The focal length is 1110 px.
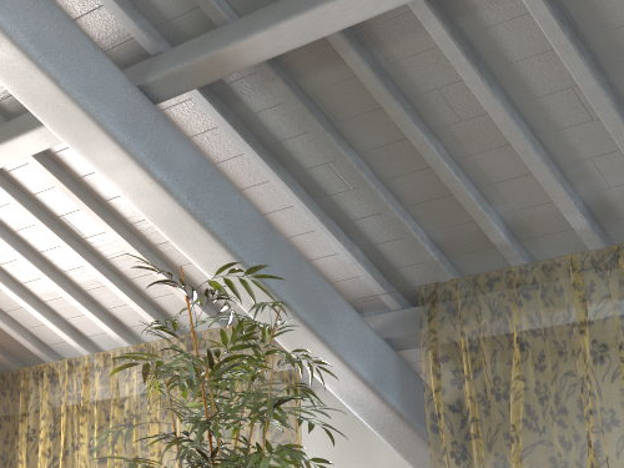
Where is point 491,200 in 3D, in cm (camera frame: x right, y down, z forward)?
(86, -16, 530)

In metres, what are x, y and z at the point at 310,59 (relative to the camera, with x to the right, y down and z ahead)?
(-0.01, -0.77, 4.92)

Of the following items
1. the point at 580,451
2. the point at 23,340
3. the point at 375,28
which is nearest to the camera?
the point at 375,28

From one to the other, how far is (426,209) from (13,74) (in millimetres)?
2063

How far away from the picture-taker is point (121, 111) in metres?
4.86

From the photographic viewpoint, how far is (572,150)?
489 cm

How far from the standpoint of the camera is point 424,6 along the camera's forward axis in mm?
4426

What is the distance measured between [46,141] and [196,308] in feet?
5.40

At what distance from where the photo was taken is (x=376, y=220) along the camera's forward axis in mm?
5674

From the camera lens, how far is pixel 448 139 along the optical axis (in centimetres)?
506

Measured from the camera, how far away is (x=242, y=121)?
538 cm

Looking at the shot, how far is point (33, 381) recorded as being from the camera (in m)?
16.9

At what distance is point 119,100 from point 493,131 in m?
1.65

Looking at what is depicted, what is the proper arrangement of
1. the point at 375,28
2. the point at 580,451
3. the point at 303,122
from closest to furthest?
1. the point at 375,28
2. the point at 303,122
3. the point at 580,451

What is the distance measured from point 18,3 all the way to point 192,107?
3.63ft

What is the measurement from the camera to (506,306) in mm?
11640

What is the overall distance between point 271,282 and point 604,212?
161 centimetres

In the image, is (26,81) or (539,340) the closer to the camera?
(26,81)

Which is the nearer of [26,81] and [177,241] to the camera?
[26,81]

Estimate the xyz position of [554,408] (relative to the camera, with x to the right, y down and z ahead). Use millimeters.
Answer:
(2533, 1823, 11449)

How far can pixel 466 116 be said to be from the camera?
4918 millimetres

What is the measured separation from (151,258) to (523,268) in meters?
6.33

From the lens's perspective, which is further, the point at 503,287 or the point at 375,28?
the point at 503,287
